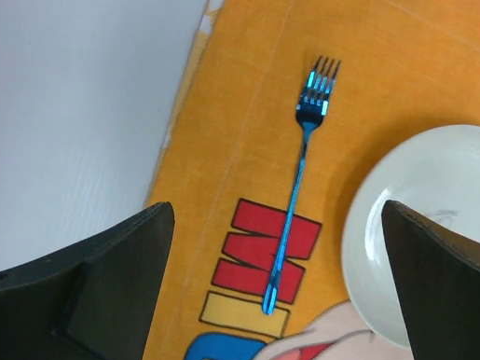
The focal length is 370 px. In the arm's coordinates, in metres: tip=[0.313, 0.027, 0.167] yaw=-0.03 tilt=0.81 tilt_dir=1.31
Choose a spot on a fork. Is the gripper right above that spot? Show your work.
Fork: pixel (313, 101)
Spot straight below the gripper: (237, 175)
Offset right in the image ~ 0.061 m
Offset up in the image ~ 0.057 m
Image right, in the arm's axes = (cos(yaw), sin(yaw)) = (cos(-0.03), sin(-0.03)) = (1.000, -0.030)
Image up, in the arm's axes = (-sin(yaw), cos(yaw)) = (0.030, 1.000)
Move = offset right * image right + offset up * image up = 0.061 * (1.000, -0.030) + 0.057 * (0.030, 1.000) = (0.063, 0.055) m
Goal = tip + move = (0.313, 0.027) + (0.063, 0.055) = (0.376, 0.082) m
Length of the move = sqrt(0.063**2 + 0.055**2) = 0.084 m
Lined up (within 0.02 m)? 0.084 >= 0.02, so no
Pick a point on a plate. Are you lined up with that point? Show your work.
Plate: pixel (462, 175)
Spot straight below the gripper: (237, 175)
Offset right in the image ~ 0.198 m
Offset up in the image ~ -0.006 m
Image right, in the arm's axes = (cos(yaw), sin(yaw)) = (cos(-0.03), sin(-0.03)) = (1.000, -0.030)
Image up, in the arm's axes = (-sin(yaw), cos(yaw)) = (0.030, 1.000)
Move = offset right * image right + offset up * image up = 0.198 * (1.000, -0.030) + (-0.006) * (0.030, 1.000) = (0.198, -0.012) m
Goal = tip + move = (0.313, 0.027) + (0.198, -0.012) = (0.511, 0.015) m
Length of the move = sqrt(0.198**2 + (-0.012)**2) = 0.198 m
Lined up (within 0.02 m)? 0.198 >= 0.02, so no
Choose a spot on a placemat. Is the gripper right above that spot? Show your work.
Placemat: pixel (435, 52)
Spot straight below the gripper: (237, 175)
Offset right in the image ~ 0.170 m
Offset up in the image ~ 0.100 m
Image right, in the arm's axes = (cos(yaw), sin(yaw)) = (cos(-0.03), sin(-0.03)) = (1.000, -0.030)
Image up, in the arm's axes = (-sin(yaw), cos(yaw)) = (0.030, 1.000)
Move = offset right * image right + offset up * image up = 0.170 * (1.000, -0.030) + 0.100 * (0.030, 1.000) = (0.173, 0.095) m
Goal = tip + move = (0.313, 0.027) + (0.173, 0.095) = (0.486, 0.122) m
Length of the move = sqrt(0.173**2 + 0.095**2) = 0.197 m
Lined up (within 0.02 m)? 0.197 >= 0.02, so no
